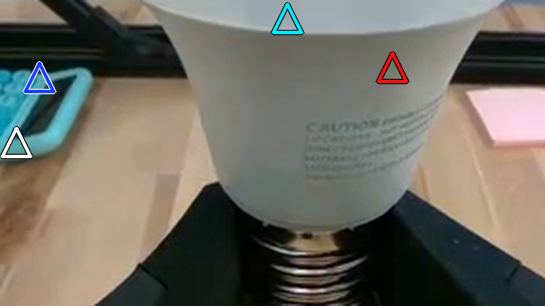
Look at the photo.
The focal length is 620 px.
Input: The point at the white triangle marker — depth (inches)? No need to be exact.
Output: 19
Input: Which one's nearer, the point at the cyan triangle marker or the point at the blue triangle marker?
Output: point at the cyan triangle marker
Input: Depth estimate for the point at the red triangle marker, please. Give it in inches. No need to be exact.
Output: 3
